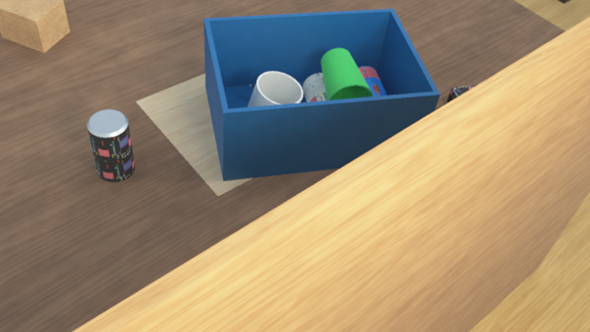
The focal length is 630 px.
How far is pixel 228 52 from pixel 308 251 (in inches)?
27.19

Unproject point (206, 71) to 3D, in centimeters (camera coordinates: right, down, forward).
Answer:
(-17.3, -18.5, 123.7)

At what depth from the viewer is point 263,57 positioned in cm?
127.2

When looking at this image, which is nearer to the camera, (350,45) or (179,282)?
(179,282)

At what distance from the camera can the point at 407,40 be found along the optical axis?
3.915 feet

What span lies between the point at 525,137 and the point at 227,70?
61.1 cm

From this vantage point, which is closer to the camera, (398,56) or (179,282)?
(179,282)

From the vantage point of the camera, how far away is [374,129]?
1127mm

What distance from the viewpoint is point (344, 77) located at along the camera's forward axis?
1141 mm

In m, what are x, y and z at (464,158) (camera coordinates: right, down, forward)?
(0.216, -0.010, 0.799)

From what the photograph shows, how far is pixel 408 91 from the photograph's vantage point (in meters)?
1.210

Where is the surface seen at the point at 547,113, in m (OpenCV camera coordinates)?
(0.378, -0.078, 0.933)

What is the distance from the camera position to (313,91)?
1.239 meters

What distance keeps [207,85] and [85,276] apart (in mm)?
449

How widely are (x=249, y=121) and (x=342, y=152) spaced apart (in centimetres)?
20.3

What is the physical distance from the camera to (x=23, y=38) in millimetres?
1332

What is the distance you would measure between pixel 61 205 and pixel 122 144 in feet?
0.493

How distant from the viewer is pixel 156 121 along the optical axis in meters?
1.229

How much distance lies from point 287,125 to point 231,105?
0.241m

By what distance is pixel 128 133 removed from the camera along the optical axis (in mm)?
1068
